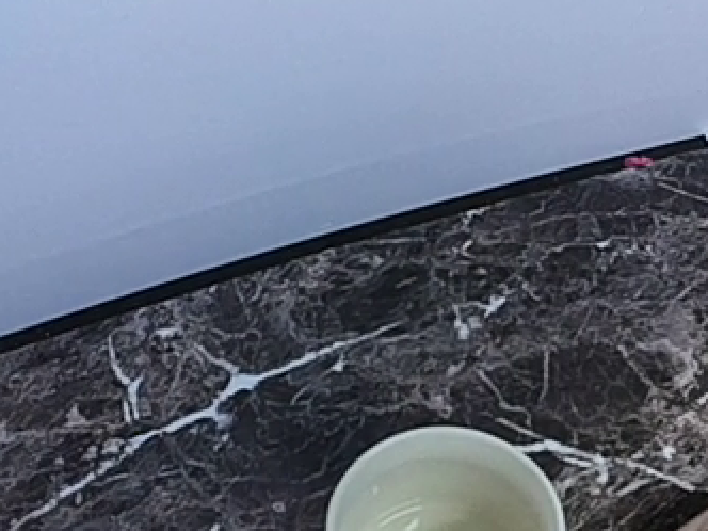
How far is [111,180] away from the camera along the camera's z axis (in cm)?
44.6

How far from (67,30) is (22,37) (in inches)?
1.01

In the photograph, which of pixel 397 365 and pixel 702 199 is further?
pixel 702 199

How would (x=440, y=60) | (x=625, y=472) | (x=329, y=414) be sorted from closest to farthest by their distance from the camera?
1. (x=625, y=472)
2. (x=329, y=414)
3. (x=440, y=60)

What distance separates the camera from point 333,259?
0.49 m

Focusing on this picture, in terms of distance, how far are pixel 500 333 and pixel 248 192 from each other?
19.1cm

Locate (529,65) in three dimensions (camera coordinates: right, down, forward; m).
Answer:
(0.121, -0.143, 0.494)

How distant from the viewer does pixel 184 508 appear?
1.202ft

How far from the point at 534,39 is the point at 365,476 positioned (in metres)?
0.33

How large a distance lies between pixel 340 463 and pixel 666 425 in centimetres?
18.3

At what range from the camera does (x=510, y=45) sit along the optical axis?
1.566ft

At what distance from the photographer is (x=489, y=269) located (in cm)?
47.1

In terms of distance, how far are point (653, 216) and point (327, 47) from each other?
0.26 m

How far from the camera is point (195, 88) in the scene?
0.42 metres

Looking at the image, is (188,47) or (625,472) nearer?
(625,472)

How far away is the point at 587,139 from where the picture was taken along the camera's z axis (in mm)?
556

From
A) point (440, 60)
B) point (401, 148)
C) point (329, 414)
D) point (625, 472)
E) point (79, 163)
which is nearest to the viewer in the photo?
point (625, 472)

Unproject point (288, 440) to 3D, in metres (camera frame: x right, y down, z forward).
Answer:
(-0.036, 0.095, 0.392)

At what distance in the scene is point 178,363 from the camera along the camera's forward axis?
17.19 inches

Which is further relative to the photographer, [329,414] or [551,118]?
[551,118]

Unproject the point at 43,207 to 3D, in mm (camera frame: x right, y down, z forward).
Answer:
(-198, -38, 440)

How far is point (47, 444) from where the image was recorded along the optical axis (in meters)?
0.40

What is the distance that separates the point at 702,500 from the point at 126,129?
1.281ft
